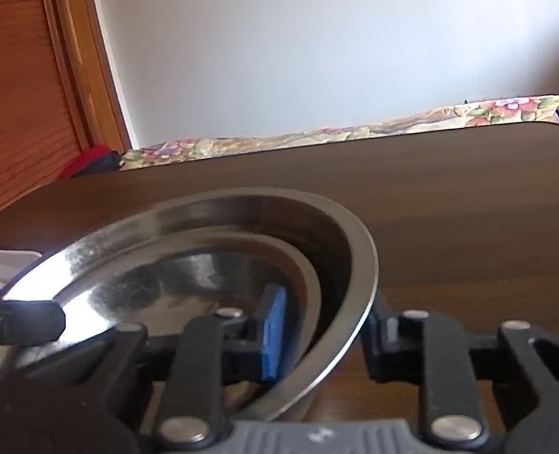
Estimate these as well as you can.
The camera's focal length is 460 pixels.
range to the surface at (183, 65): 2267 millimeters.
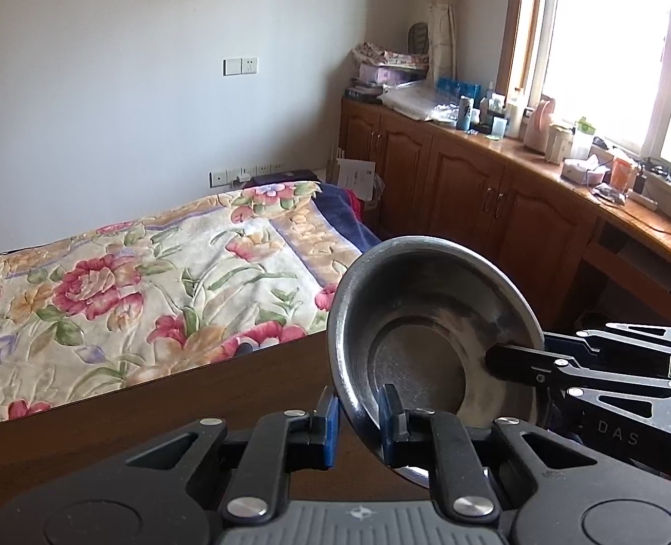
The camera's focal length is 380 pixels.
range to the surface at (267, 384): 345 millimeters.
